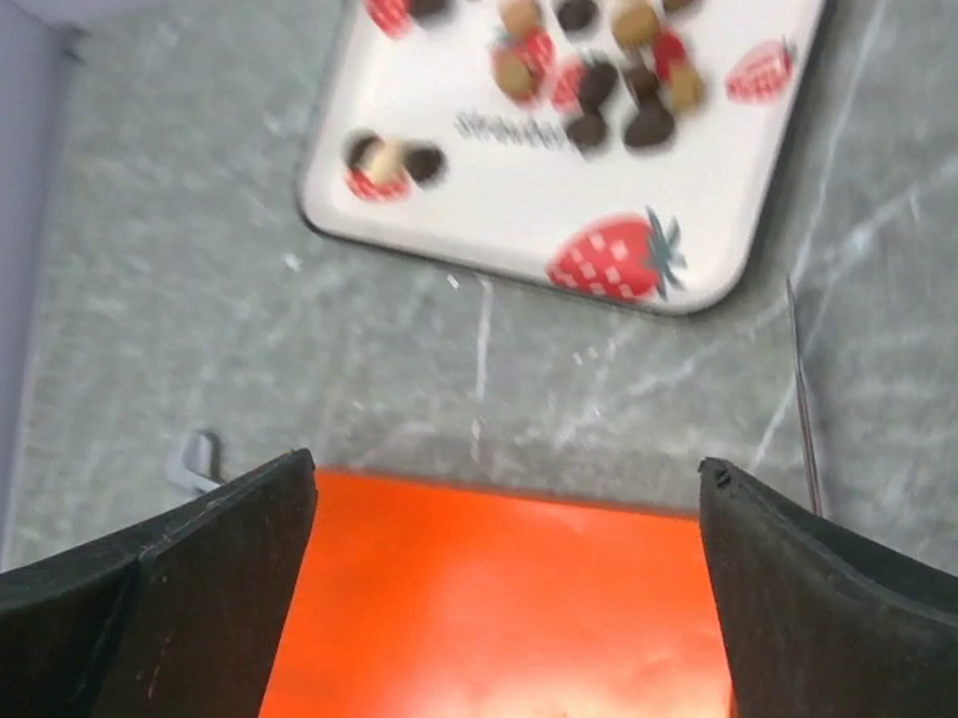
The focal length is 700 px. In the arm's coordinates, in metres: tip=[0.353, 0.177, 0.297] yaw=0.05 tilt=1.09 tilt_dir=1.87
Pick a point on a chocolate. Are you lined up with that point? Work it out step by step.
Chocolate: pixel (607, 82)
Going straight down, the gripper lands at: (735, 487)
Gap right in the image: about -0.064 m
Gap up in the image: about 0.259 m
Image right, in the arm's axes = (cos(yaw), sin(yaw)) = (cos(0.05), sin(0.05)) = (0.999, 0.050)
Image up, in the arm's axes = (-sin(yaw), cos(yaw)) = (-0.050, 0.999)
Move = gap right * image right + gap up * image up = -0.064 * (0.999, 0.050) + 0.259 * (-0.050, 0.999) = (-0.077, 0.256) m
Target = tip + move = (0.353, 0.177) + (-0.077, 0.256) = (0.276, 0.433) m
Length of the move = sqrt((-0.077)^2 + 0.256^2) = 0.267 m
Lined up (within 0.02 m)? 0.267 >= 0.02, so no
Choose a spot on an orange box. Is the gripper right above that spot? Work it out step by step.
Orange box: pixel (477, 646)
Going straight down, the gripper lands at: (735, 487)
Gap right in the image: about -0.126 m
Gap up in the image: about -0.085 m
Image right, in the arm's axes = (cos(yaw), sin(yaw)) = (cos(0.05), sin(0.05)) = (0.999, 0.050)
Image up, in the arm's axes = (-sin(yaw), cos(yaw)) = (-0.050, 0.999)
Move = gap right * image right + gap up * image up = -0.126 * (0.999, 0.050) + (-0.085) * (-0.050, 0.999) = (-0.122, -0.091) m
Target = tip + move = (0.353, 0.177) + (-0.122, -0.091) = (0.231, 0.086) m
Length of the move = sqrt((-0.122)^2 + (-0.091)^2) = 0.152 m
Lined up (within 0.02 m)? 0.152 >= 0.02, so no
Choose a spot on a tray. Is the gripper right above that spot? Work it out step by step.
Tray: pixel (509, 179)
Going straight down, the gripper lands at: (735, 487)
Gap right in the image: about -0.138 m
Gap up in the image: about 0.210 m
Image right, in the arm's axes = (cos(yaw), sin(yaw)) = (cos(0.05), sin(0.05)) = (0.999, 0.050)
Image up, in the arm's axes = (-sin(yaw), cos(yaw)) = (-0.050, 0.999)
Move = gap right * image right + gap up * image up = -0.138 * (0.999, 0.050) + 0.210 * (-0.050, 0.999) = (-0.148, 0.203) m
Target = tip + move = (0.353, 0.177) + (-0.148, 0.203) = (0.205, 0.380) m
Length of the move = sqrt((-0.148)^2 + 0.203^2) = 0.251 m
Lined up (within 0.02 m)? 0.251 >= 0.02, so no
